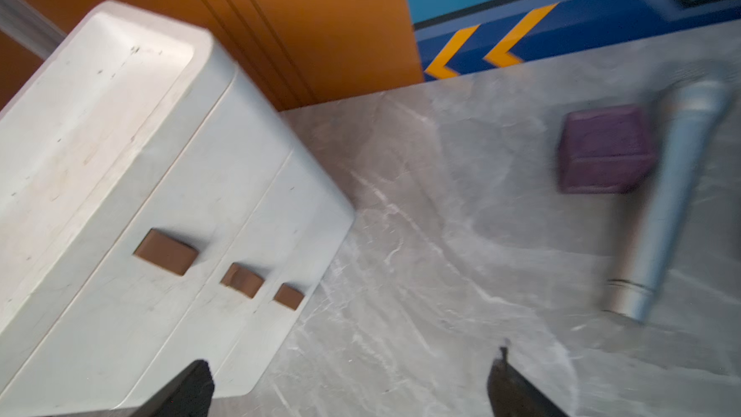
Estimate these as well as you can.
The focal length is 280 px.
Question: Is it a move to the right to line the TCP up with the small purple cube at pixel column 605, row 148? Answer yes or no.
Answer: Yes.

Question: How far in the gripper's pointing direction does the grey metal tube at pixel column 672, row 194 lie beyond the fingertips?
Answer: 6.1 inches ahead.

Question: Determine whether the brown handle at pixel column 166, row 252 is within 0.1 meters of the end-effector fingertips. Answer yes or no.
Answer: No.

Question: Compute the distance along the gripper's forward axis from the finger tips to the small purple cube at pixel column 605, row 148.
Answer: About 7.2 inches, forward only.

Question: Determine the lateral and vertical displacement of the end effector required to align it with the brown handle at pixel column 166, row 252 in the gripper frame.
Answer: The alignment correction needed for the brown handle at pixel column 166, row 252 in the end effector's frame is 5.1 inches left and 0.9 inches down.

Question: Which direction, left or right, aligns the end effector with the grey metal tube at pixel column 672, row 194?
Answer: Right!

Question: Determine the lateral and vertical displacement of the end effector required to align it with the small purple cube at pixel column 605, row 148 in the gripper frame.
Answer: It's 8.8 inches right and 1.0 inches up in the gripper's frame.

